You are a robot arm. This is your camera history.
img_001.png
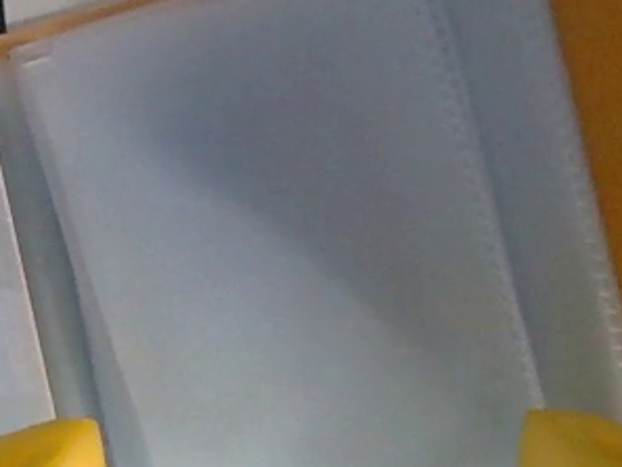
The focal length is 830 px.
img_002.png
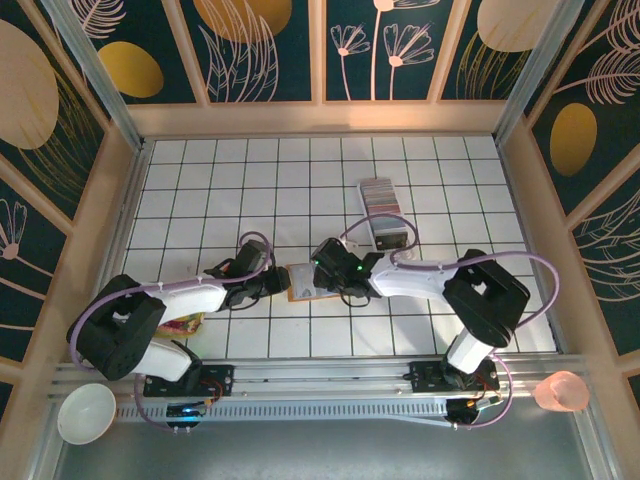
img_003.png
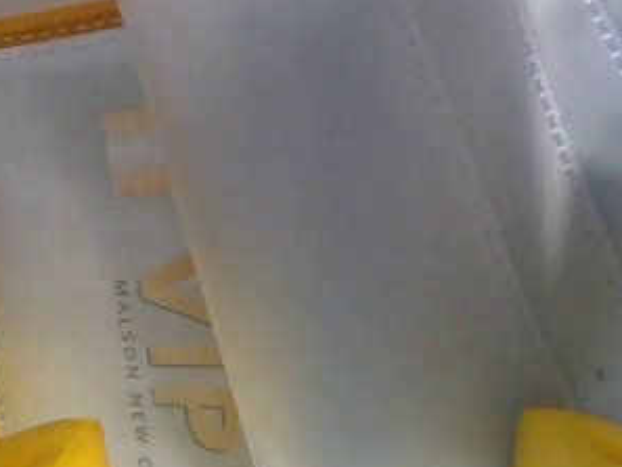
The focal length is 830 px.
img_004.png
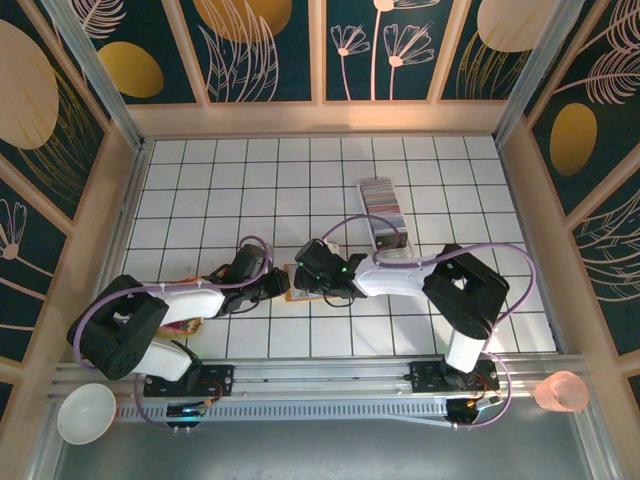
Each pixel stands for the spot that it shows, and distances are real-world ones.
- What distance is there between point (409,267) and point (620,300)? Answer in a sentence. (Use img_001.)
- The segment joining point (409,267) and point (620,300) has a length of 2.5 cm.
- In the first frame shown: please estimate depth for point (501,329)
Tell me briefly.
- Point (501,329) has a depth from the camera of 10.1 cm.
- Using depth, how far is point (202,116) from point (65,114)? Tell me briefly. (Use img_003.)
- The Euclidean distance from point (202,116) to point (65,114) measures 2.3 cm.
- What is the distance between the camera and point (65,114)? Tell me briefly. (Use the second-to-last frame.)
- The camera sees point (65,114) at a depth of 10.9 cm.
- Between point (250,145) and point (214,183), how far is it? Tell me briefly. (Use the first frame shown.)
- Point (214,183) and point (250,145) are 0.7 cm apart.
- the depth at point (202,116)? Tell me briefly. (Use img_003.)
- Measured from the camera, point (202,116) is 9.8 cm away.
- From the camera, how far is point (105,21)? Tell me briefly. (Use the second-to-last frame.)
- The camera's distance to point (105,21) comes out to 10.8 cm.
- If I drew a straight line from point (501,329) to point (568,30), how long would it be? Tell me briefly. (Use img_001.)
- The distance separating point (501,329) and point (568,30) is roughly 3.7 cm.
